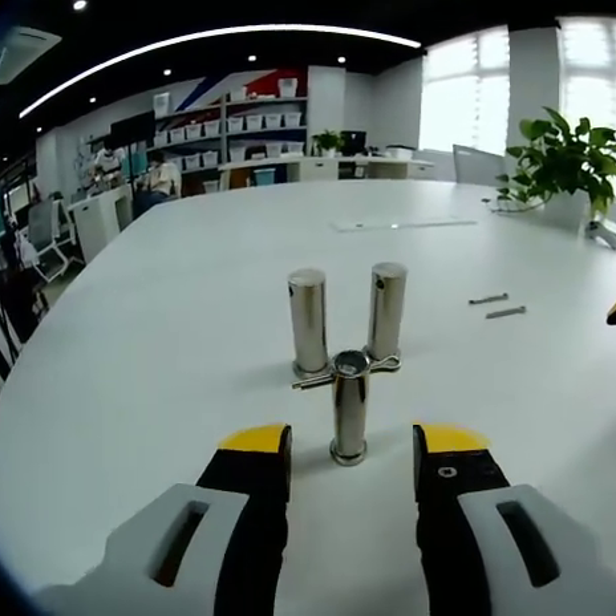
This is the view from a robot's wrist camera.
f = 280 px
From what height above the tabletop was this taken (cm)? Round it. roughly 13 centimetres
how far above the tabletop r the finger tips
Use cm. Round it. roughly 2 centimetres
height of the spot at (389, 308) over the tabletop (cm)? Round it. roughly 4 centimetres
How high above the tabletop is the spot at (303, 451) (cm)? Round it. roughly 0 centimetres
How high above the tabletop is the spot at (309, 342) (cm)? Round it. roughly 3 centimetres
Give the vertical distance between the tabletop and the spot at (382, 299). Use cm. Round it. roughly 5 centimetres
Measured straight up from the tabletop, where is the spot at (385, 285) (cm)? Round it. roughly 6 centimetres
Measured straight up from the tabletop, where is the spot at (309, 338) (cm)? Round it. roughly 3 centimetres
